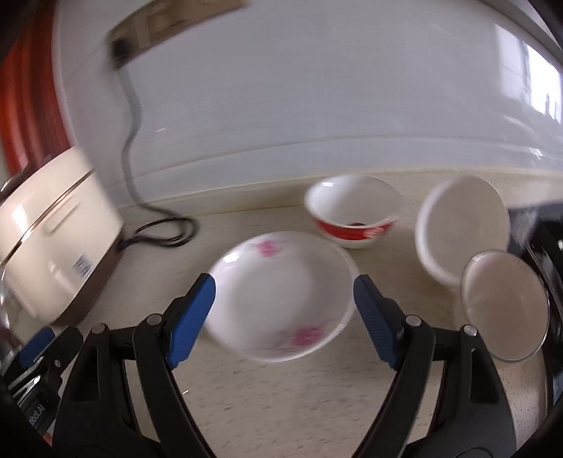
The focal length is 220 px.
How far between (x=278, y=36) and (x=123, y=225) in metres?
0.464

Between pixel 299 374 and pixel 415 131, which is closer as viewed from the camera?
pixel 299 374

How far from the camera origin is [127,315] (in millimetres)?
204

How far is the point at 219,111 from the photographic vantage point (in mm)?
261

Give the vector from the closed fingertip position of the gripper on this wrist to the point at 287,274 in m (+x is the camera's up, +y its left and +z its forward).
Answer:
(-0.019, -0.002, 0.102)

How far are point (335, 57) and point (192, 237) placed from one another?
0.320 m

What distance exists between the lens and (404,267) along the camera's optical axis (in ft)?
0.681

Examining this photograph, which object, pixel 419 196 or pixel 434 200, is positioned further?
pixel 419 196

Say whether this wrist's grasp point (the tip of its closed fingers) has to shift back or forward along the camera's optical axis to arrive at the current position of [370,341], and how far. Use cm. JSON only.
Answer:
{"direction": "forward", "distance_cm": 2.5}

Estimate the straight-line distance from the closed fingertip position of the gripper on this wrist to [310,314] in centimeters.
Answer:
7.9

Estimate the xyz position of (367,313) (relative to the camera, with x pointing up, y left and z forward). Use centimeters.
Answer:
(-4.2, -3.8, 9.0)

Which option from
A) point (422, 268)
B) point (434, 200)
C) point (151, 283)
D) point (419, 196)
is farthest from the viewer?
point (419, 196)

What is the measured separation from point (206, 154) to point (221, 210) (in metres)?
0.094

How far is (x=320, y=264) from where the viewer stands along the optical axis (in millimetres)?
229

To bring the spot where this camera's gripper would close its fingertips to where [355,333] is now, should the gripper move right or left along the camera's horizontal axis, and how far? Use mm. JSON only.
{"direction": "right", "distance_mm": 60}

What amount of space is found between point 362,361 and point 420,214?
14.3cm

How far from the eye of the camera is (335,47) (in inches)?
7.69

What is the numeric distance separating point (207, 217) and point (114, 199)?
0.256 meters

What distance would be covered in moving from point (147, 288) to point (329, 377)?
0.244m

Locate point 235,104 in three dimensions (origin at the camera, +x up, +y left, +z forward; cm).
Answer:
(15.7, 6.5, 25.5)

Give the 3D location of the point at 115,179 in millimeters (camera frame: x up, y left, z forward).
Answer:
(89, 348, 342)

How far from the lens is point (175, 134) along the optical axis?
28.3 centimetres

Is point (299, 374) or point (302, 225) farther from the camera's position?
point (302, 225)

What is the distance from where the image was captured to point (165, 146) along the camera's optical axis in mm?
297

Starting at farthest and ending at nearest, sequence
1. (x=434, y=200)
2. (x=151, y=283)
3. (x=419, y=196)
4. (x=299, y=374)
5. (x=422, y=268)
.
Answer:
(x=419, y=196), (x=151, y=283), (x=422, y=268), (x=434, y=200), (x=299, y=374)

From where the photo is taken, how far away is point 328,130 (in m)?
0.266

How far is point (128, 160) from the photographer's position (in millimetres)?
314
